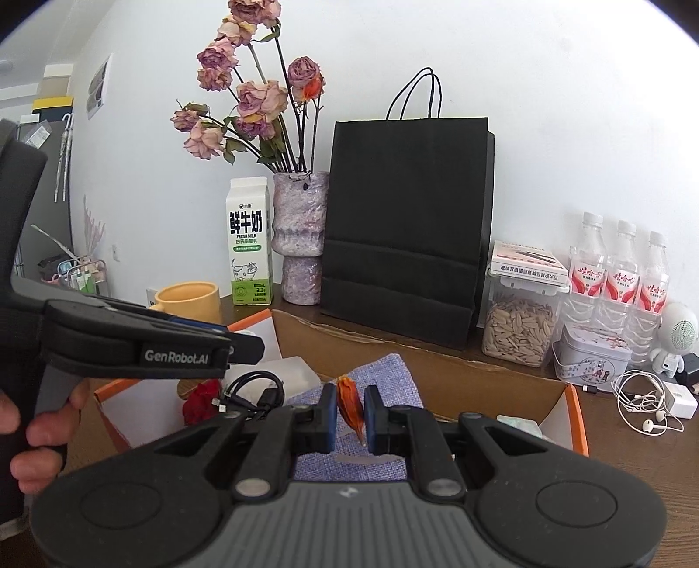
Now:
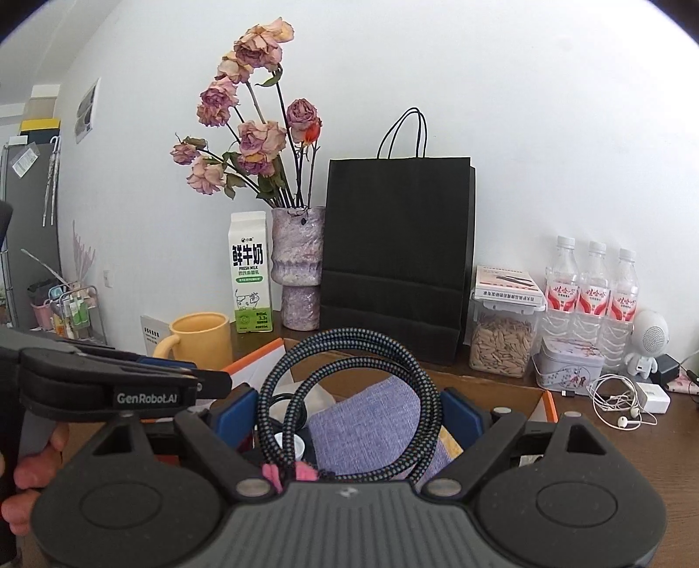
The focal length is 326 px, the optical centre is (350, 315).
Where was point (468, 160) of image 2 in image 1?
[485, 121]
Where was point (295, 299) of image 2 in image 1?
[296, 271]
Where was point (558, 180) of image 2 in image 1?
[585, 152]
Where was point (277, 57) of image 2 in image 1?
[274, 11]
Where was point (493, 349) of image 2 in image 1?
[509, 333]
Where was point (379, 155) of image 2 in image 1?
[388, 117]
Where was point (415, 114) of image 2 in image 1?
[429, 76]
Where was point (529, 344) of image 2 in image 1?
[550, 330]
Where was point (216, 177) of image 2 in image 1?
[214, 141]
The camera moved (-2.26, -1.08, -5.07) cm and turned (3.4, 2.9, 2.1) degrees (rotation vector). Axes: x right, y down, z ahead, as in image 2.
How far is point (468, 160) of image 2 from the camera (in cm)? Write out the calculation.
Match in image 1: (485, 121)
Lens distortion: too large to triangulate
Depth ≈ 40.8 cm
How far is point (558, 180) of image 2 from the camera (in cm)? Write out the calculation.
Match in image 1: (585, 152)
Lens distortion: too large to triangulate
Depth ≈ 44.5 cm
